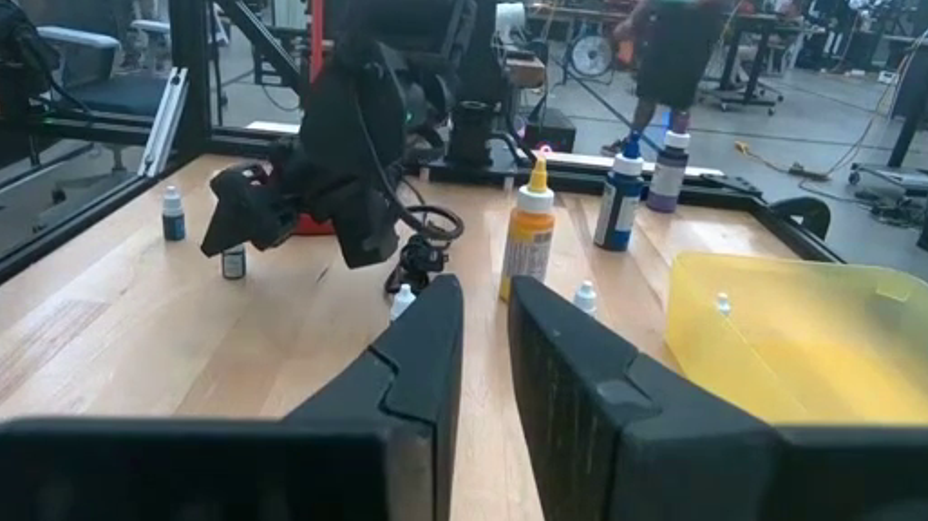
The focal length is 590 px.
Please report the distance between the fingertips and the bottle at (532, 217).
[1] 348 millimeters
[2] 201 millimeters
[1]
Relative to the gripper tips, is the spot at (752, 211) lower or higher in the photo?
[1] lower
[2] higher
[2]
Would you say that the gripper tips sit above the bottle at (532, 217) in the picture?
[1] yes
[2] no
[2]
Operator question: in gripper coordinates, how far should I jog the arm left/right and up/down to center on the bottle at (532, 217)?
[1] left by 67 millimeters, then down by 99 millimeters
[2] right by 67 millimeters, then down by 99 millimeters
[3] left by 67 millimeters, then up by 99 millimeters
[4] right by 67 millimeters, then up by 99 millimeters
[2]
